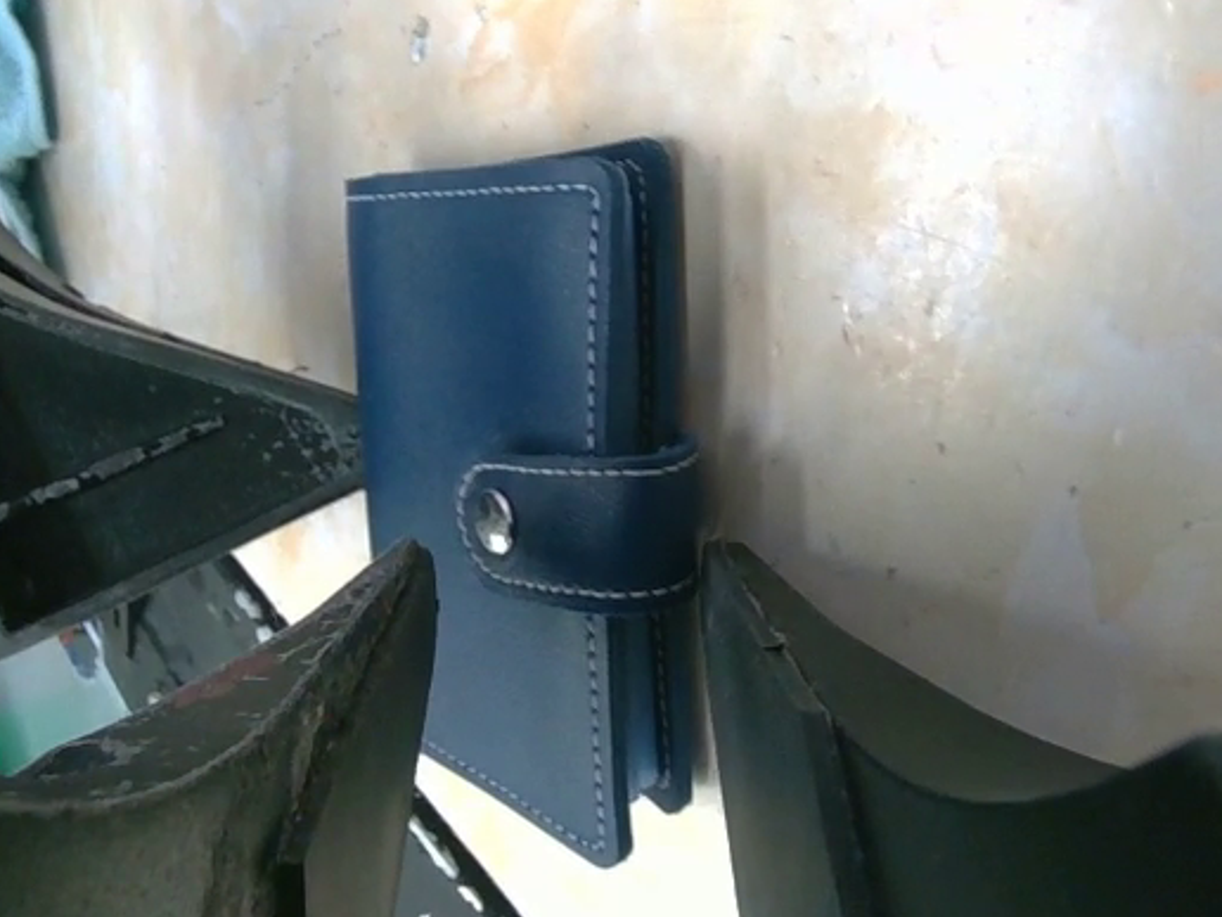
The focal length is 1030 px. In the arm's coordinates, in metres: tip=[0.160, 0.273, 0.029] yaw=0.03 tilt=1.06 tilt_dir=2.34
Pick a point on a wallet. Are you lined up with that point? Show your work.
Wallet: pixel (512, 257)
Where the gripper would land, going straight down: (572, 557)
Offset right in the image ≈ -0.011 m
Offset up in the image ≈ 0.042 m
Image right, in the arm's axes = (cos(yaw), sin(yaw)) = (cos(0.03), sin(0.03)) = (1.000, 0.030)
Image up, in the arm's axes = (-sin(yaw), cos(yaw)) = (-0.030, 1.000)
Move = offset right × image right + offset up × image up = -0.011 × (1.000, 0.030) + 0.042 × (-0.030, 1.000) = (-0.012, 0.042) m
Goal = tip + move = (0.160, 0.273) + (-0.012, 0.042) = (0.148, 0.315) m
Distance to move = √((-0.012)² + 0.042²) = 0.044 m
Lined up (within 0.02 m)? 0.044 ≥ 0.02, so no
